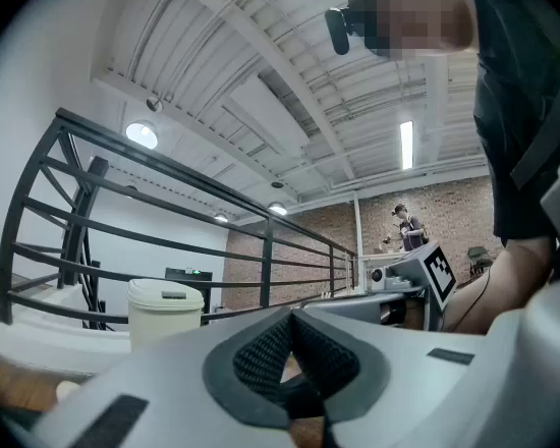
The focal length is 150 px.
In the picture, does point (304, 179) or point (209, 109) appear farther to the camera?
point (304, 179)

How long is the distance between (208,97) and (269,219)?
2.85m

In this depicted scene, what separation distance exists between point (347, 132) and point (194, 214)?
3.57 meters

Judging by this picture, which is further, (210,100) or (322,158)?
(322,158)

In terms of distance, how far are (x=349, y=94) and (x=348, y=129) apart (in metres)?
0.86

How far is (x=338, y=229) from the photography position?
458.8cm

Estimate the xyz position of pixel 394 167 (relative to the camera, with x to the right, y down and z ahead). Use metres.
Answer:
(3.324, -1.704, 3.711)

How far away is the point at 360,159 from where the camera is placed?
371.1 cm

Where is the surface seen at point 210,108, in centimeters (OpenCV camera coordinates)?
(-143.9, -235.2, 260.7)

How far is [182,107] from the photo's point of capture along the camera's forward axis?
248.6 cm

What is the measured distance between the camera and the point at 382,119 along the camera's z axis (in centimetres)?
249.4

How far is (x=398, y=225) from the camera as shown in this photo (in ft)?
11.75

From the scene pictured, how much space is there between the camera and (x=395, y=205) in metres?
3.77

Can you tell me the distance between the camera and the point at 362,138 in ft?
10.15

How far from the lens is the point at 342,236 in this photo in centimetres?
444.1

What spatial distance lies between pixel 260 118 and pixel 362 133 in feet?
7.52

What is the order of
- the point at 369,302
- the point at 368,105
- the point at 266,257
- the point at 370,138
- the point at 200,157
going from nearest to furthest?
the point at 369,302, the point at 266,257, the point at 368,105, the point at 370,138, the point at 200,157

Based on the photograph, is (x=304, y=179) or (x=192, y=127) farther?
(x=304, y=179)

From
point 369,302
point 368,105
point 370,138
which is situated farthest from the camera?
point 370,138

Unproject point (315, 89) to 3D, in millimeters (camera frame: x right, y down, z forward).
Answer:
(583, -2414, 2205)

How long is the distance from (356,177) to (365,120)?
1878mm

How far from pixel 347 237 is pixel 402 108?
11.670ft

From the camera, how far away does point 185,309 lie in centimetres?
40.3
